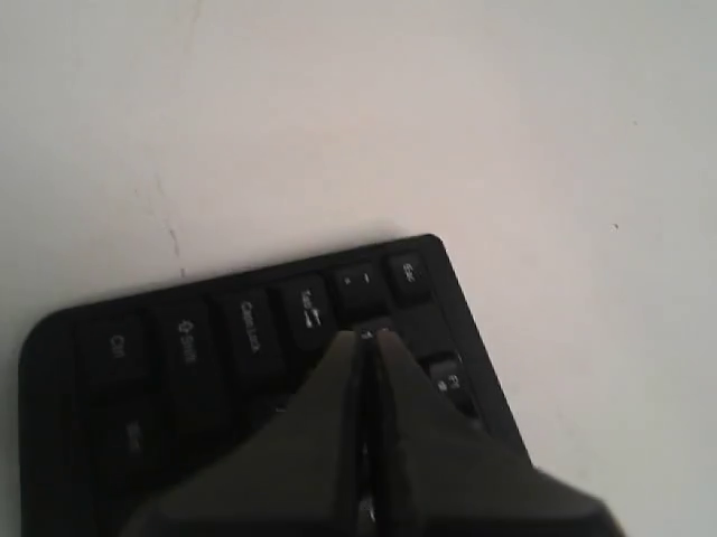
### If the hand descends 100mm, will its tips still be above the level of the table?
no

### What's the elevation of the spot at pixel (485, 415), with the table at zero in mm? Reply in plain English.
It's 22mm up.

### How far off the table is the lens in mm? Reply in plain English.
The camera is at 188mm.

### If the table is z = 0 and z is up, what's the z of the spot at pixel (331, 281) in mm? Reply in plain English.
It's 20mm up.

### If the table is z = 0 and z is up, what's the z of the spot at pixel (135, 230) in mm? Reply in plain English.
It's 0mm up.

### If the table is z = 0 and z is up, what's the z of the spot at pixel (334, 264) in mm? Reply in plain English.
Its height is 18mm.

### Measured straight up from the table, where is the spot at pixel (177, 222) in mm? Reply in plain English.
It's 0mm up.

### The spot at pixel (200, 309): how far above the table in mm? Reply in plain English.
Its height is 19mm.

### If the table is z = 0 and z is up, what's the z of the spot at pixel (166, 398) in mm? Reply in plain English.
It's 18mm up.

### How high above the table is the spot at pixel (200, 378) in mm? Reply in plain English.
It's 20mm up.

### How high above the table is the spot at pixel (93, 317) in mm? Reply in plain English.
It's 15mm up.

